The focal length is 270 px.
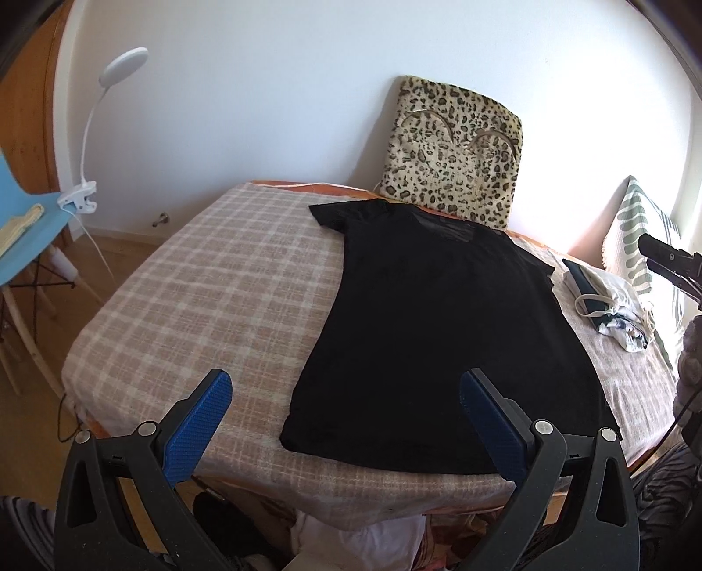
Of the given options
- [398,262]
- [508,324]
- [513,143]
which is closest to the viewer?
[508,324]

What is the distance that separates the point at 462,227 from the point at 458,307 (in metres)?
0.289

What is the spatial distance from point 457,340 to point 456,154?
0.530 meters

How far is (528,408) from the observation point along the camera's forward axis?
21.9 centimetres

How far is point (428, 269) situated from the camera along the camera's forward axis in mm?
381

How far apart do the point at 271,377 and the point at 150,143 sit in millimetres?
997

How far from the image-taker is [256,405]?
0.197 meters

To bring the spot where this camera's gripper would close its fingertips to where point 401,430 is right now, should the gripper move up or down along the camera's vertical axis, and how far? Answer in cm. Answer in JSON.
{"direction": "down", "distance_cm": 7.5}

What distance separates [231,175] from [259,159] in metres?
0.114

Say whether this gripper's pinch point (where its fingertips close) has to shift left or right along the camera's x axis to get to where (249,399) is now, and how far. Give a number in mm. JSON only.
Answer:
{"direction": "left", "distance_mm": 80}

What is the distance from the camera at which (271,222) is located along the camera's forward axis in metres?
0.447

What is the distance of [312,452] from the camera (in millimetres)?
166

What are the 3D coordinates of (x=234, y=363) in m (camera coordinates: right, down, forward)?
(-0.102, 0.065, 0.224)

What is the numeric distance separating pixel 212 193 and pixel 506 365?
0.925 m

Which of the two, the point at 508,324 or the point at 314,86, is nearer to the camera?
the point at 508,324

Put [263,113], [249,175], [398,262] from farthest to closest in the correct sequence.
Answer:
[249,175] → [263,113] → [398,262]

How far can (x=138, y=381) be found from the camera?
185mm

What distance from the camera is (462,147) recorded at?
1.896ft

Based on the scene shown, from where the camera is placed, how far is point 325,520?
6.53 inches

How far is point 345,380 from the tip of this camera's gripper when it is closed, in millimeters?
99

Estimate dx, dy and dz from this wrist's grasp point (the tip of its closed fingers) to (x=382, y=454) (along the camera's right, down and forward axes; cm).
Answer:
(2.7, 8.6, 4.4)

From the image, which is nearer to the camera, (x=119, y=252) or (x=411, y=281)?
(x=411, y=281)

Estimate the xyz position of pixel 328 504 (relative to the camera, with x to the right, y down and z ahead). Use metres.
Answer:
(-0.014, 0.160, 0.157)

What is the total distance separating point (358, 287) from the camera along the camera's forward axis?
324 millimetres

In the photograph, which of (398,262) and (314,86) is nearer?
(398,262)

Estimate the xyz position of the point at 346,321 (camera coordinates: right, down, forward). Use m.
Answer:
(0.000, 0.030, 0.277)

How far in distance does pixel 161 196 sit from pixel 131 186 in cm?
18.9
